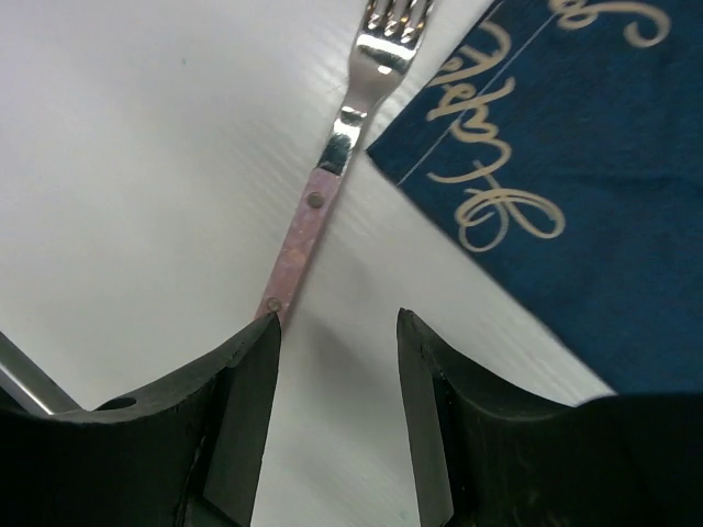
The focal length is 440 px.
Depth comparison of pixel (487, 71) and pixel (147, 153): the farther is pixel (147, 153).
The Euclidean distance from pixel (185, 158) to pixel (317, 83) measures 2.6 in.
From the viewpoint of this photo, pixel (401, 457) is 7.3 in away.
The camera sees pixel (185, 158) at a depth of 7.3 in.
